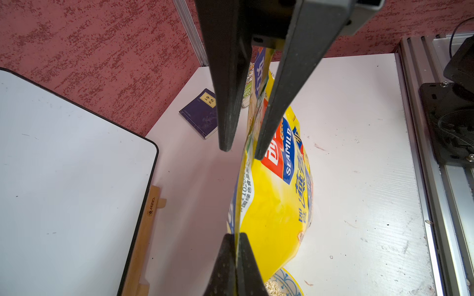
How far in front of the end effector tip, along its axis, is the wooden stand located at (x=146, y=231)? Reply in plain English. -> The forward distance from the fingertips along the gripper's pointing direction to the wooden stand located at (x=146, y=231) is 6.1 inches.
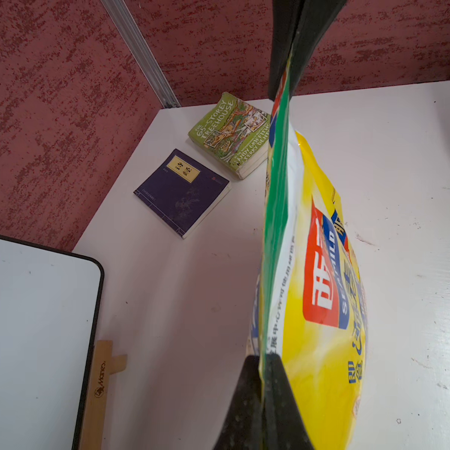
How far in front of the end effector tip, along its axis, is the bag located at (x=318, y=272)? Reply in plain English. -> The forward distance from the fingertips along the gripper's pointing direction to the bag located at (x=318, y=272) is 1.8 inches.
